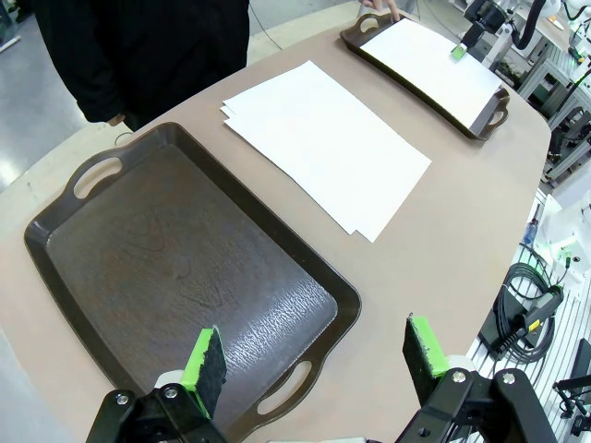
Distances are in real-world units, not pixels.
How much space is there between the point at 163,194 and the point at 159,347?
0.202 metres

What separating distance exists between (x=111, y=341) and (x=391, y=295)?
36.3 centimetres

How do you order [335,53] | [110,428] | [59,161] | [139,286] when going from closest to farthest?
[110,428] < [139,286] < [335,53] < [59,161]

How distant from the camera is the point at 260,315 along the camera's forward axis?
389 millimetres

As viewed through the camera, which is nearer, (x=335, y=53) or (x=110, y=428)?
(x=110, y=428)

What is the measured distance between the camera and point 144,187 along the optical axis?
429mm

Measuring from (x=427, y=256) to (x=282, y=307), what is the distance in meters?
0.232

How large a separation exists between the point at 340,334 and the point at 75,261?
0.348m

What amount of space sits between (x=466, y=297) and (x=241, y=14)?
694 mm

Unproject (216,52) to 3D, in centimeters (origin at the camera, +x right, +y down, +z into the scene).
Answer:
(-16.8, -37.3, 63.6)

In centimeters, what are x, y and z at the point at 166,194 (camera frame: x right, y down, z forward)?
(-17.4, -4.4, 43.1)

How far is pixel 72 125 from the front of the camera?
144.3cm

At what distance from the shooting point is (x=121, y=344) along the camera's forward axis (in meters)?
0.339

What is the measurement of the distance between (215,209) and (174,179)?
2.95 inches

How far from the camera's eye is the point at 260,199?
0.431 m

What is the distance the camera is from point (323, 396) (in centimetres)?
36.5

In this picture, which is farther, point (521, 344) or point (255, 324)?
point (521, 344)

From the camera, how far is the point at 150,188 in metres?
0.430

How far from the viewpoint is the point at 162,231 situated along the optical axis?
1.340 ft

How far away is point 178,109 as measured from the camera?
0.500 metres

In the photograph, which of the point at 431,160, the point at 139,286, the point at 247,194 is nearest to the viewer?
the point at 139,286

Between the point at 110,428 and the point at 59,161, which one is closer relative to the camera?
the point at 110,428

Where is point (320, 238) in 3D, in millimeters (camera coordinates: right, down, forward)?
(35, 16, 451)
